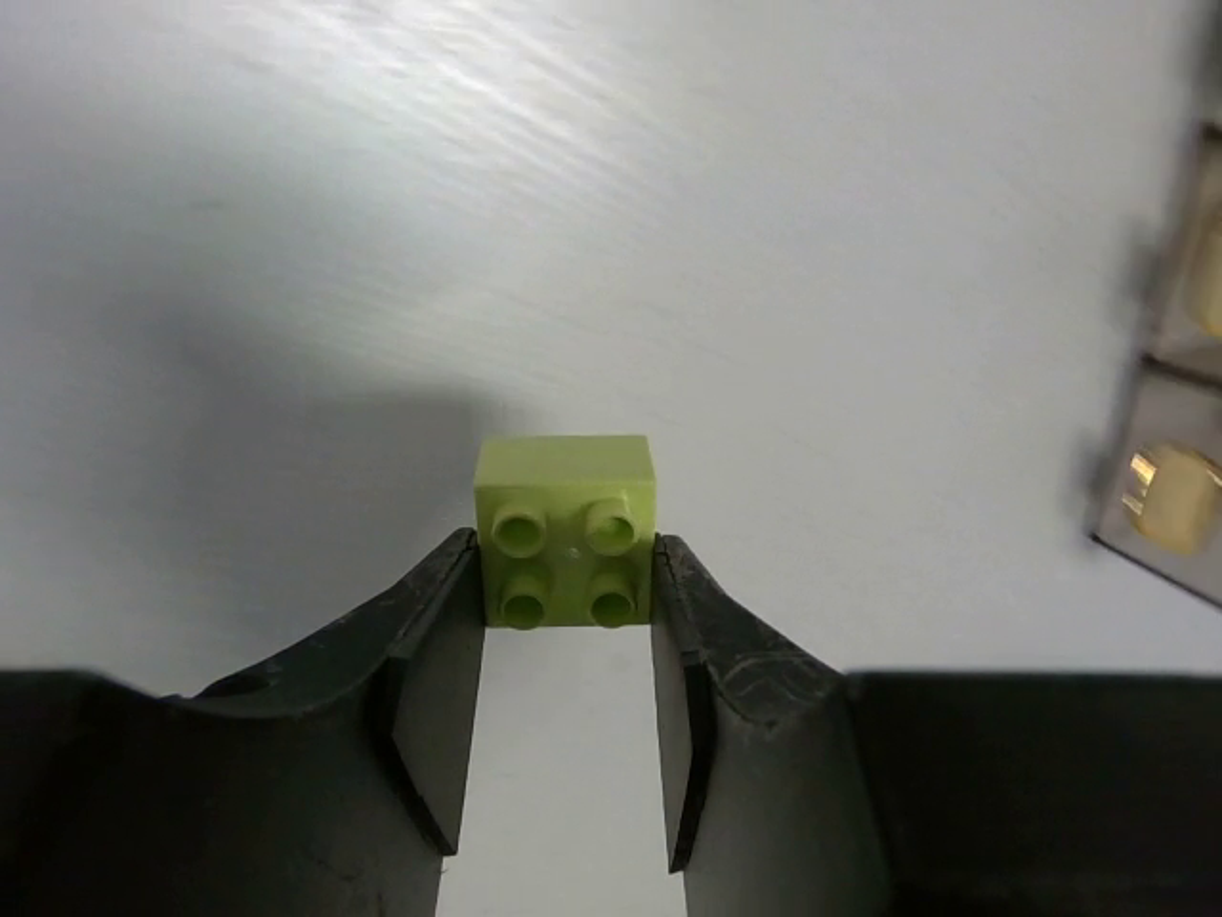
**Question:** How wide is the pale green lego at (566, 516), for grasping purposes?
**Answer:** Around 3.1 centimetres.

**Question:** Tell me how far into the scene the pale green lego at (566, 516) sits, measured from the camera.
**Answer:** Around 13.0 centimetres.

